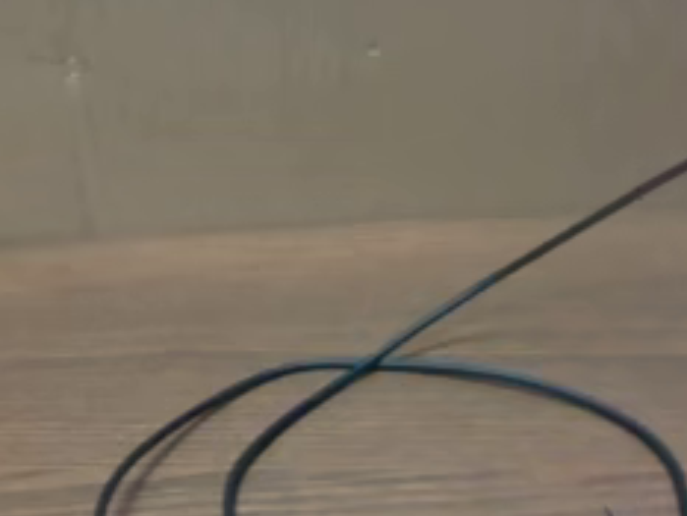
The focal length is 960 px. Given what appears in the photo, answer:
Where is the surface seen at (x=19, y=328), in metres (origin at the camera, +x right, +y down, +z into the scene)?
(-0.189, 0.042, 0.537)

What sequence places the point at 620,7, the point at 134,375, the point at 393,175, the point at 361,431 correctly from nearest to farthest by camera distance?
the point at 361,431 < the point at 134,375 < the point at 620,7 < the point at 393,175

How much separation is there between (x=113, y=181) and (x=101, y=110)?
5.0 centimetres

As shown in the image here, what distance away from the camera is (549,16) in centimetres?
59.4

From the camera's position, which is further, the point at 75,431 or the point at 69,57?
the point at 69,57

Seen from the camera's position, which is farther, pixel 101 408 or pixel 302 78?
pixel 302 78

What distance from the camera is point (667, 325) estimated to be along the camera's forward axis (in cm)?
51.3

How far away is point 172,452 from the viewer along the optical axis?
1.405 ft

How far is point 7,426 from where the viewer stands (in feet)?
1.477

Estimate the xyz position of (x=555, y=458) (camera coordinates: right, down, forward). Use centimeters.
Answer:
(8.5, 8.3, 42.0)

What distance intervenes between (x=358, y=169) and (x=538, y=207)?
0.380 ft

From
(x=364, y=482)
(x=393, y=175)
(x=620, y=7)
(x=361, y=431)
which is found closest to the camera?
(x=364, y=482)

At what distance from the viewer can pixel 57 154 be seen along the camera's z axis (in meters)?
0.628

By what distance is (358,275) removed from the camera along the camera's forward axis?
1.902ft

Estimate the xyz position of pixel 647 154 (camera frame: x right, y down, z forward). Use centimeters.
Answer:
(18.1, -6.3, 63.0)

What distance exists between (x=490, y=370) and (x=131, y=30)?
0.306 meters

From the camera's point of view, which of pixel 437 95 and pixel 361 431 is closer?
pixel 361 431

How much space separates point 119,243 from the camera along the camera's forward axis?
638mm

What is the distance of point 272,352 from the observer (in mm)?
503

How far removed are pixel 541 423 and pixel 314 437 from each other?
0.099 meters

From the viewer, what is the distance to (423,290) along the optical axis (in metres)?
0.557

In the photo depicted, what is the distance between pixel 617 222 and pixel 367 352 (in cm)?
20.9

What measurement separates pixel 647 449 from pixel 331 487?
0.429ft
